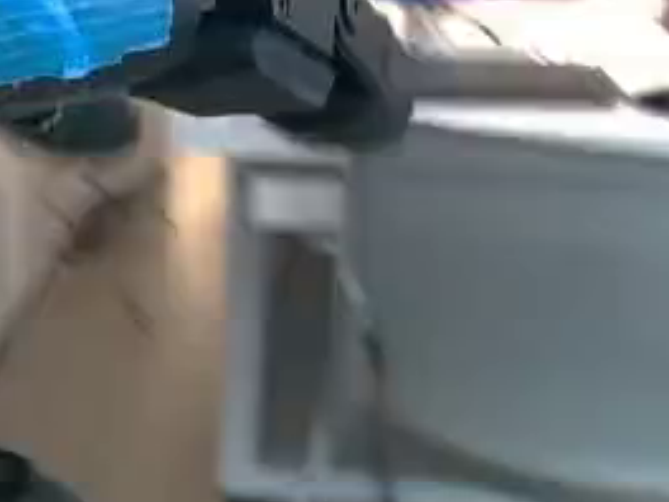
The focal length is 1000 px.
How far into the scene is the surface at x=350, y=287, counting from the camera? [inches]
41.5 inches
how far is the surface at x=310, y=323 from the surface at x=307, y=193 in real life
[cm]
35.0 centimeters
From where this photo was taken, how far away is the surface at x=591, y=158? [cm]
97.5 centimeters
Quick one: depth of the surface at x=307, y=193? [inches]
46.2 inches
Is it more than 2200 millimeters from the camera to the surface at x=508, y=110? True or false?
false
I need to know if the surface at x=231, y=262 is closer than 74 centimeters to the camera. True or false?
false
